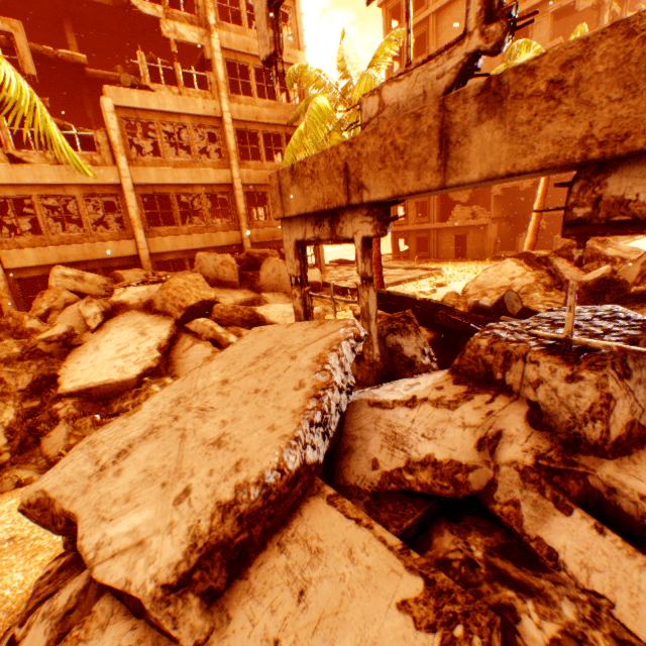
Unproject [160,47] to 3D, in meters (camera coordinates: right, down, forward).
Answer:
(-10.20, -17.32, 20.34)

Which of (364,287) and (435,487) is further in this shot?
(364,287)

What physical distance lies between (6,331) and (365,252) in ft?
39.3

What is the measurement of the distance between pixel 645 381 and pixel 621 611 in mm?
1425

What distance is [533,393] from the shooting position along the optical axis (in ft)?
8.27

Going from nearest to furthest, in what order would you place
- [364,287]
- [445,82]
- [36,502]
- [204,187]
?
1. [445,82]
2. [36,502]
3. [364,287]
4. [204,187]

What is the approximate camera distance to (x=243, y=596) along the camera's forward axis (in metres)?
1.89

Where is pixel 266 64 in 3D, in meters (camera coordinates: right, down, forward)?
(-0.79, -3.64, 4.55)

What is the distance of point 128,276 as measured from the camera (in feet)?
43.5

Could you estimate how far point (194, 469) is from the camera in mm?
2396

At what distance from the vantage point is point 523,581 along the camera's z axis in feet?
6.44

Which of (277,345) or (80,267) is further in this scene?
(80,267)

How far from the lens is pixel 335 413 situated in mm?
2785

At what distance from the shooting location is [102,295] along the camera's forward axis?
12.7 meters

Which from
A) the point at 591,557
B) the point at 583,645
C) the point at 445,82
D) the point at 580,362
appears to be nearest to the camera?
the point at 583,645

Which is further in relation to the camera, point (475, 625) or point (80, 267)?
point (80, 267)

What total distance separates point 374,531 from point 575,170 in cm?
279

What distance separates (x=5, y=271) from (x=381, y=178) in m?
15.6

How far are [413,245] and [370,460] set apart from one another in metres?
30.5

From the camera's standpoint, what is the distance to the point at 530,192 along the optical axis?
27375 millimetres

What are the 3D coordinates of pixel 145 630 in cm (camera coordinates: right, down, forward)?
(-99, 172, 181)

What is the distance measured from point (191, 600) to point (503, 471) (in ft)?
7.10

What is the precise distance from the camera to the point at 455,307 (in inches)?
326
